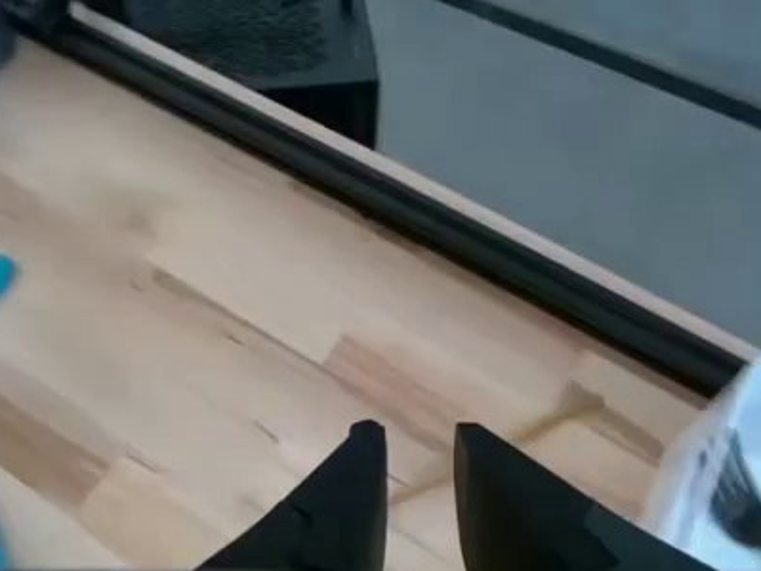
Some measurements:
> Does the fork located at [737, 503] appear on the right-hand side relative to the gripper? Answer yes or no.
Yes
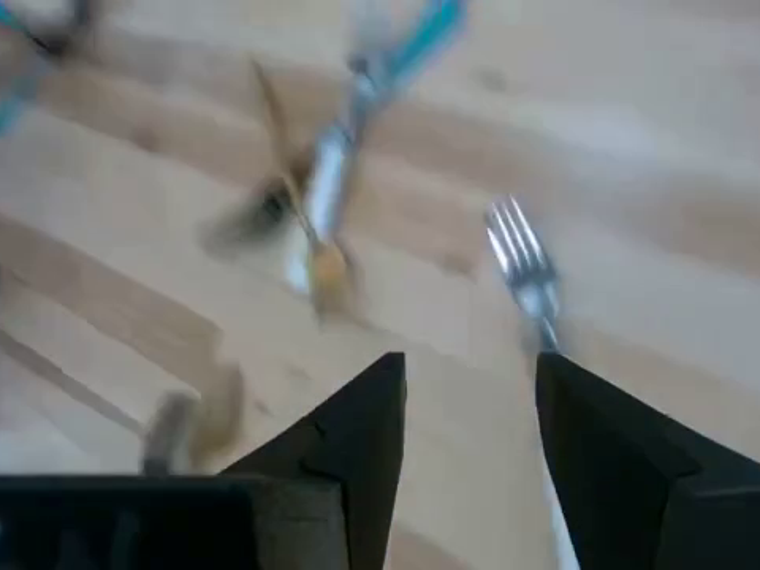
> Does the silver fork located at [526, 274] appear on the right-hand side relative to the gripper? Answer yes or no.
Yes
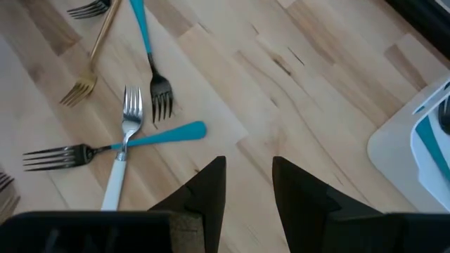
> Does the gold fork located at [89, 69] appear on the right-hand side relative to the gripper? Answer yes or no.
No
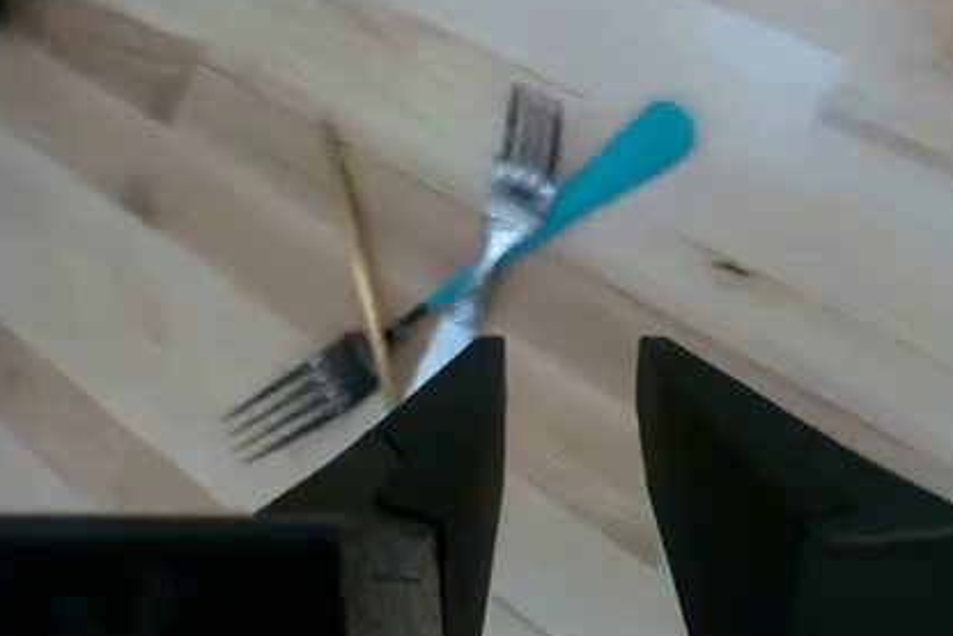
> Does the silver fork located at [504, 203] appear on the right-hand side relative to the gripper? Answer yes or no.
No
